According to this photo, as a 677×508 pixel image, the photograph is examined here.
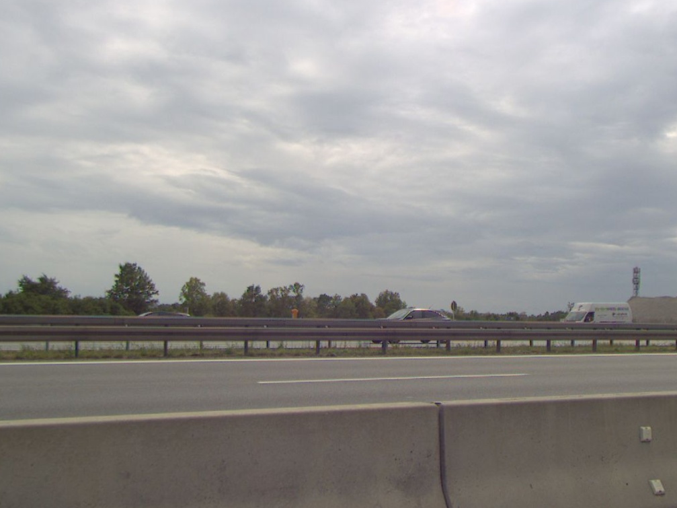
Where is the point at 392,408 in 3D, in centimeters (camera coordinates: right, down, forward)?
(72, 197, 872)

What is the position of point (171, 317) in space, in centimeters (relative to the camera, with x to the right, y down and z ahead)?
(-401, 147, 1596)

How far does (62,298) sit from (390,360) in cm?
5829

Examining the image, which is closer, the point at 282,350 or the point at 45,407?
the point at 45,407

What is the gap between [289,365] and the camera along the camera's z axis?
44.9 ft

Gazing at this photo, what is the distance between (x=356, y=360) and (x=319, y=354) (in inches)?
50.4

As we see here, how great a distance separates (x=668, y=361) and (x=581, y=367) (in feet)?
12.1

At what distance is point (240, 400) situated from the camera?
9.03 m

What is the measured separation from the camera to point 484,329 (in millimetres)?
19594

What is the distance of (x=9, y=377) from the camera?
36.0 feet

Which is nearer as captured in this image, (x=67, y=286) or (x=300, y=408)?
(x=300, y=408)

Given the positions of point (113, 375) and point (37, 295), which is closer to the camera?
point (113, 375)

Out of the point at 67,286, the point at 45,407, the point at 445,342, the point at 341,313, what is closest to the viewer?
the point at 45,407

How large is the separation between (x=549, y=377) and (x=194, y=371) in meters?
6.79

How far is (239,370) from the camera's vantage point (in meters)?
12.6

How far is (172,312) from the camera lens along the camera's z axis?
1843cm

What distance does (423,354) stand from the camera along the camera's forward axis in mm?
16541

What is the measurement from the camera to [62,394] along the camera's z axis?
30.5 feet

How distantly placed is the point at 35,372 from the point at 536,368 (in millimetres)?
9928

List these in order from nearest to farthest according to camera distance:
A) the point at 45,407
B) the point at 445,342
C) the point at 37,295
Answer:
1. the point at 45,407
2. the point at 445,342
3. the point at 37,295

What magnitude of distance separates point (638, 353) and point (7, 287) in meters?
56.5

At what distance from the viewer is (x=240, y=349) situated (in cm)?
1713

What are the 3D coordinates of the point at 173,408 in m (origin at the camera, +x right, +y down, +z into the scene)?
(-2.11, 1.90, 8.44)
